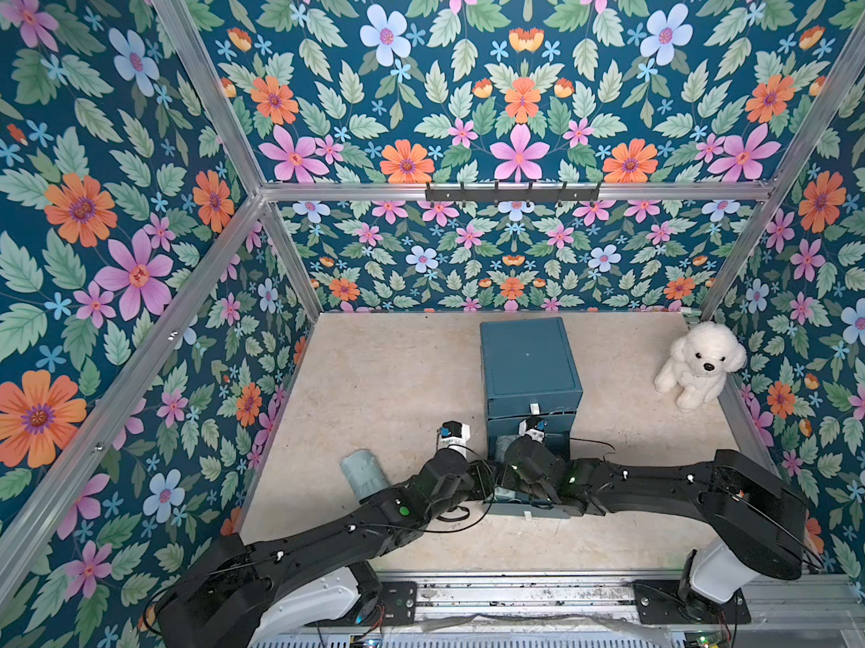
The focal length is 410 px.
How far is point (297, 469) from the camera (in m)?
0.923
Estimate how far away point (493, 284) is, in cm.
118.8
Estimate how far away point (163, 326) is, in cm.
66.7
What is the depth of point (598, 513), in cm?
61.9
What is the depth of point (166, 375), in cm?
71.4
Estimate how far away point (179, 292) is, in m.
0.725
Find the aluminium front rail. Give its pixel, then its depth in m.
(608, 618), 0.738 m
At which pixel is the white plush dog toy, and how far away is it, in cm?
(701, 361), 90.7 cm
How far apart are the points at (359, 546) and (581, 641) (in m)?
0.457
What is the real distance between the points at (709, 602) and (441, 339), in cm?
83.2
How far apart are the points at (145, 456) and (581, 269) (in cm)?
103.7
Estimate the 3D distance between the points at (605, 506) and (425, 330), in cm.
74.5
